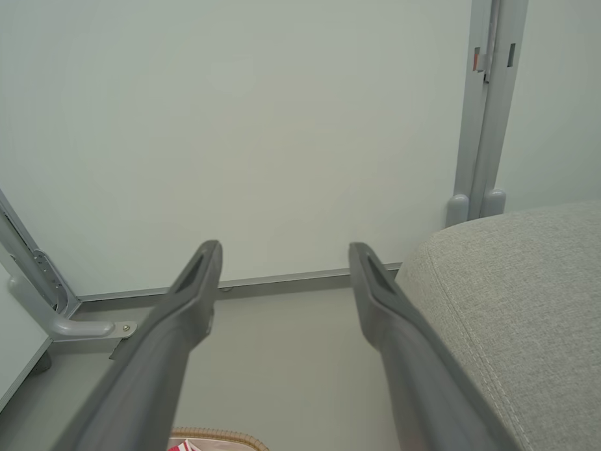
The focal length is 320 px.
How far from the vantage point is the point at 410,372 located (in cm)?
6.8

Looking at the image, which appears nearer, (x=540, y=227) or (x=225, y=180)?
(x=540, y=227)

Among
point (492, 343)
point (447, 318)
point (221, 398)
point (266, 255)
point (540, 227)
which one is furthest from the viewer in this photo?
point (266, 255)

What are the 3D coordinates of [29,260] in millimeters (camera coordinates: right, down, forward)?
(-645, 85, 695)

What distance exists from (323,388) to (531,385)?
1.380 ft

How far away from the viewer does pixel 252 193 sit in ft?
2.110

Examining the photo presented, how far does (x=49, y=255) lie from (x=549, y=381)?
36.39 inches

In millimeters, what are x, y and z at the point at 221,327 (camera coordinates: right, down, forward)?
(-186, 243, 743)

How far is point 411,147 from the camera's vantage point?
601 millimetres

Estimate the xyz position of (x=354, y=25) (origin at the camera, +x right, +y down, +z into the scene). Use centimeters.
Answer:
(8.4, -31.1, 49.7)

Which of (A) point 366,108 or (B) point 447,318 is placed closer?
(B) point 447,318

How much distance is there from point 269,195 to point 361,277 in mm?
563

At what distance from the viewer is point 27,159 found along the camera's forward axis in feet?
1.936

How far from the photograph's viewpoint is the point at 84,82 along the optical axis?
0.521 metres

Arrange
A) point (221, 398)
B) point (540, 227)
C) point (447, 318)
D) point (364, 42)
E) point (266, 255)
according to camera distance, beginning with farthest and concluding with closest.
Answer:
point (266, 255), point (221, 398), point (364, 42), point (540, 227), point (447, 318)

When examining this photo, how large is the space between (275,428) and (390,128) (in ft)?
1.832

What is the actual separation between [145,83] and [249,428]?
0.625m

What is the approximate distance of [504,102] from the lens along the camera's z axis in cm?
56.3

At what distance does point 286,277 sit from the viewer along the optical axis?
2.480 ft

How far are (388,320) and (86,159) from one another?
2.293ft

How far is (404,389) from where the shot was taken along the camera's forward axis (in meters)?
0.069

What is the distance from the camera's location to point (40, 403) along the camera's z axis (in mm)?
623
